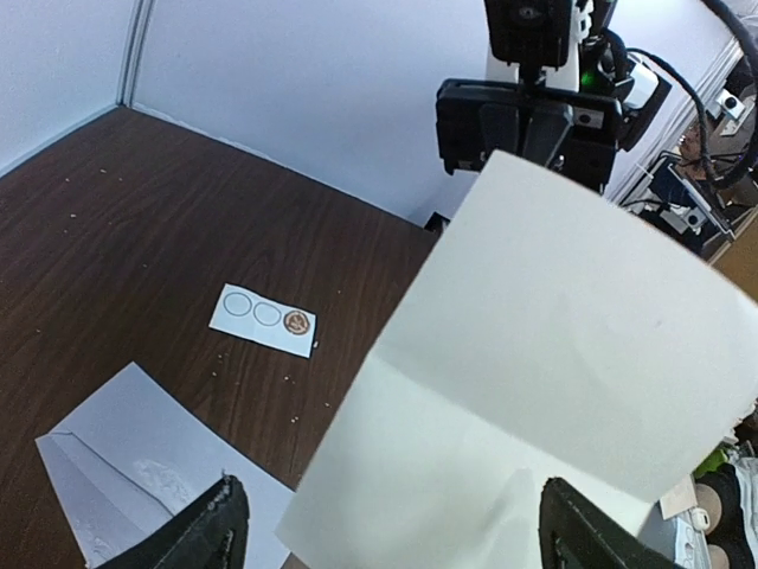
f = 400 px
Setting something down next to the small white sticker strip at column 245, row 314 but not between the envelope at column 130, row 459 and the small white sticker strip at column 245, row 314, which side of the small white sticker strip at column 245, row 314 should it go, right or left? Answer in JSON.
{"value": "right"}
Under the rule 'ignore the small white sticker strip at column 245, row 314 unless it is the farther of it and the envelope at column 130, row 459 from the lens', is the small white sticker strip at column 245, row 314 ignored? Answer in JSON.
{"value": "no"}
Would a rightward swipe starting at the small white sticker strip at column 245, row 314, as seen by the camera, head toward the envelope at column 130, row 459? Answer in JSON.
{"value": "no"}
